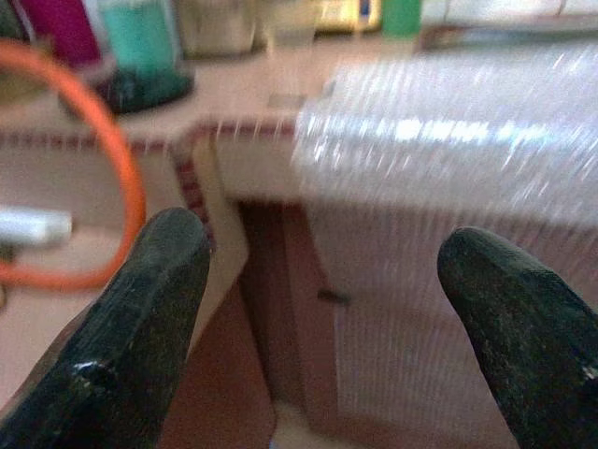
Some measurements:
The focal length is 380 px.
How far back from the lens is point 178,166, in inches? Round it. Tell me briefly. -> 13 inches.
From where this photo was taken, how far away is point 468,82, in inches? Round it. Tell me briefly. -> Its depth is about 13 inches.
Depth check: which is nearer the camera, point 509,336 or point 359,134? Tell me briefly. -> The nearer one is point 509,336.
